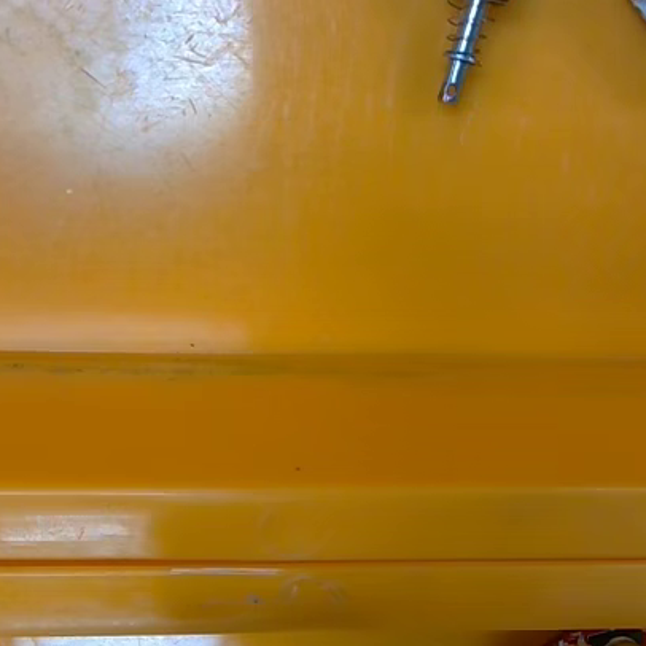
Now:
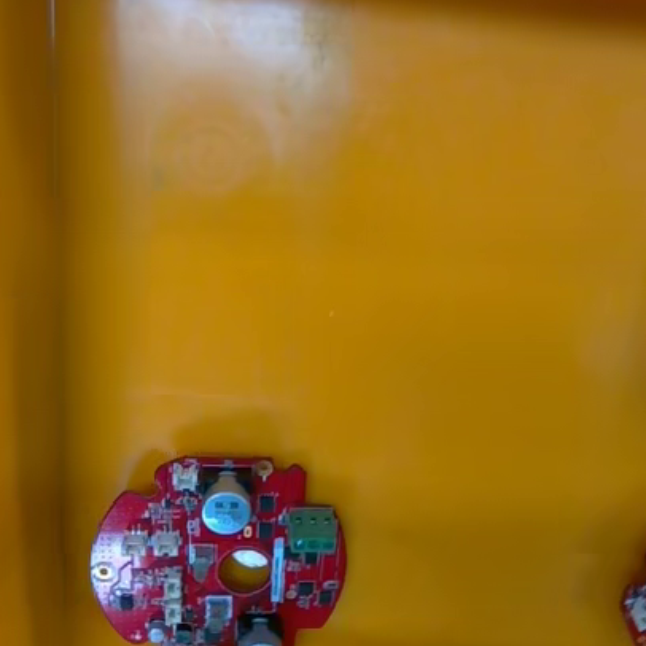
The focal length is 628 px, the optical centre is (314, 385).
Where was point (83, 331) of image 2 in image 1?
out of view
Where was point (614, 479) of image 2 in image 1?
out of view
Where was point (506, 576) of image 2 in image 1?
out of view
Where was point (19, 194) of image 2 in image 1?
out of view
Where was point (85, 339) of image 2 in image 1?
out of view
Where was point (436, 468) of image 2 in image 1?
out of view
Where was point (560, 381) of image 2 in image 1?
out of view
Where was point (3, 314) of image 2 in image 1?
out of view
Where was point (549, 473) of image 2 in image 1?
out of view
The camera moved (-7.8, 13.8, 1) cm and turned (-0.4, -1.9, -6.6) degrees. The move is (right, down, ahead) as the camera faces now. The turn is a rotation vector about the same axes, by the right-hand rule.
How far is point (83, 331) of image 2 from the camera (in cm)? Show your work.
Same point in image 1: out of view, so can't triangulate
Depth by eye: about 20.6 cm
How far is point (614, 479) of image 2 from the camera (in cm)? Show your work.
Same point in image 1: out of view, so can't triangulate
Depth by eye: about 21.7 cm
